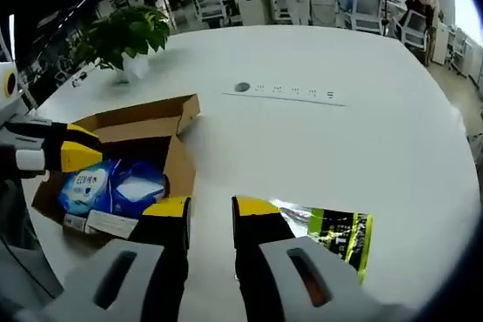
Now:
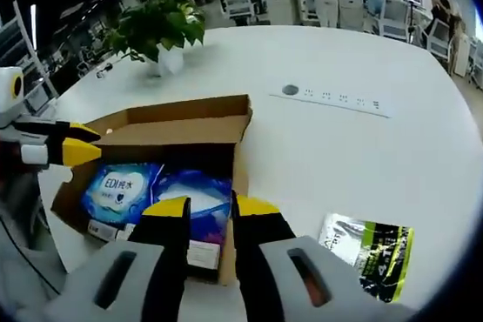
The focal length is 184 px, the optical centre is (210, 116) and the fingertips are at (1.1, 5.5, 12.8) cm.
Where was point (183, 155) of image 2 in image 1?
[134, 149]
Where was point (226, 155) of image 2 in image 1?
[167, 147]
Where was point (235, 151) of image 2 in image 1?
[171, 143]
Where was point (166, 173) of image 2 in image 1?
[123, 167]
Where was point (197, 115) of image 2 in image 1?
[154, 115]
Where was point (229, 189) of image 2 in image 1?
[162, 174]
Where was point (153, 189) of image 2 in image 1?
[112, 180]
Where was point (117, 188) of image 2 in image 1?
[85, 183]
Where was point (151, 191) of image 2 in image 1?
[110, 183]
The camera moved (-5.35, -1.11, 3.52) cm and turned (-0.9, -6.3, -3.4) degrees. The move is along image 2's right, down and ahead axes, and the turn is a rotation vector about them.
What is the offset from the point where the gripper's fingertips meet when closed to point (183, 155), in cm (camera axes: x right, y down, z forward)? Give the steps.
Same point in image 1: (134, 149)
Lens distortion: too large to triangulate
Estimated depth: about 23.9 cm
Right of the camera: about -3.7 cm
Down from the camera: about 5.1 cm
From the fingertips = (right, down, depth) - fingertips = (-3.7, 5.1, 23.9) - (1.1, 5.5, 12.8) = (-4.8, -0.4, 11.1) cm
Would closing now pinch that exact spot? no
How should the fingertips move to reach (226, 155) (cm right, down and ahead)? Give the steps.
Same point in image 1: (167, 147)
Lens distortion: small
With the camera's turn undone = (167, 147) rotated by (0.9, 6.3, 3.4) degrees = (186, 142)
Disparity in x = 186 - 226 = -40 px
Pixels from centre = 186 - 210 = -24 px
Depth = (focal length * move right - pixels from centre * move ahead) / disparity = (184 * (-5.35) - (-24) * 3.52) / (-40) = (-984.4 - (-84.48)) / (-40) = -899.92 / (-40) = 22.5 cm
Right of the camera = (x - centre x) * depth / focal length = (226 - 210) * 22.5 / 184 = 2.0 cm
Down from the camera = (y - centre y) * depth / focal length = (155 - 116) * 22.5 / 184 = 4.8 cm
From the fingertips = (right, down, depth) - fingertips = (2.0, 4.8, 22.5) - (1.1, 5.5, 12.8) = (0.9, -0.7, 9.7) cm
Would closing now pinch that exact spot? no
